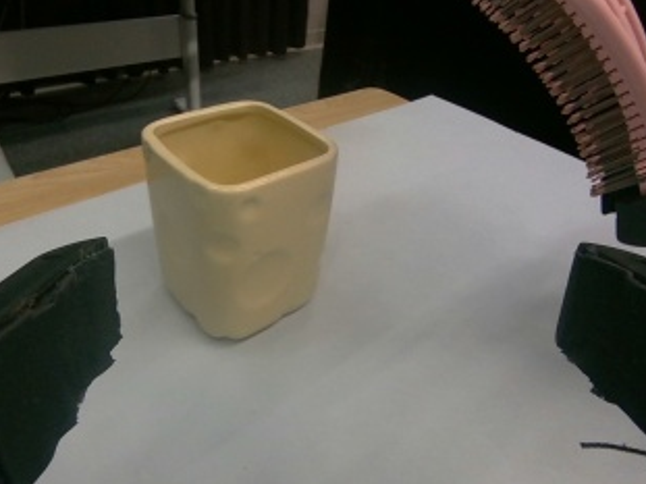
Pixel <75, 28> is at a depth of 141.5 cm.
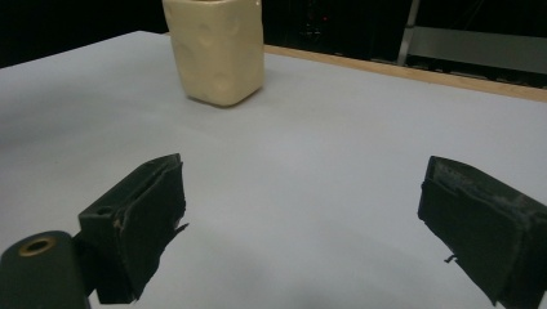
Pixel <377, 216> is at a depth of 19.2 cm.
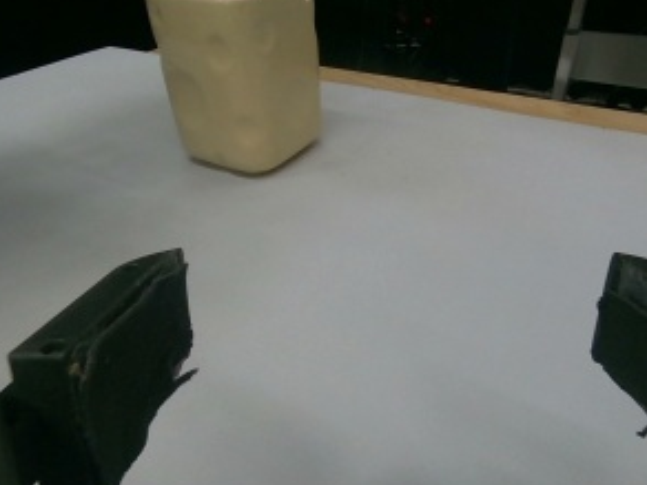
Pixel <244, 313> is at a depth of 22.3 cm.
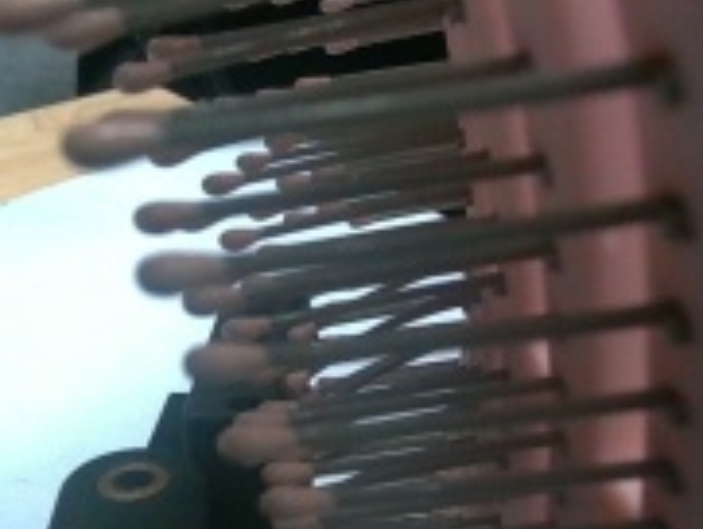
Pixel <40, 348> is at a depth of 33.5 cm.
